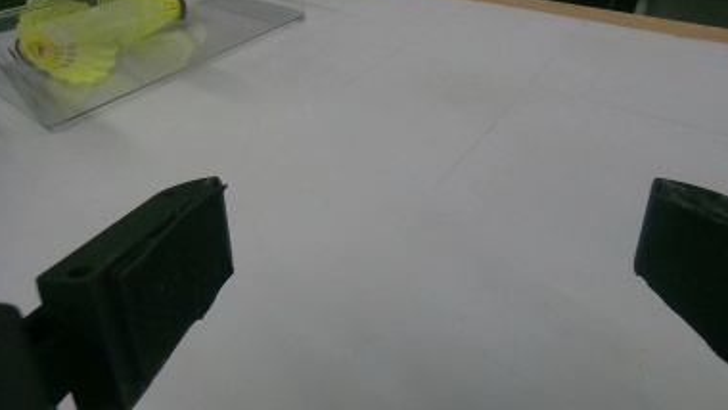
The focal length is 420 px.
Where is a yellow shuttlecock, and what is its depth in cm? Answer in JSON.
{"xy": [64, 46], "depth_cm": 26.9}
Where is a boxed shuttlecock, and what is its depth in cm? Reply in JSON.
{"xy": [104, 25], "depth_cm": 28.2}
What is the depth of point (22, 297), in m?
0.181
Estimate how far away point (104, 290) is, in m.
0.056
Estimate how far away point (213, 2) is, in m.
0.338
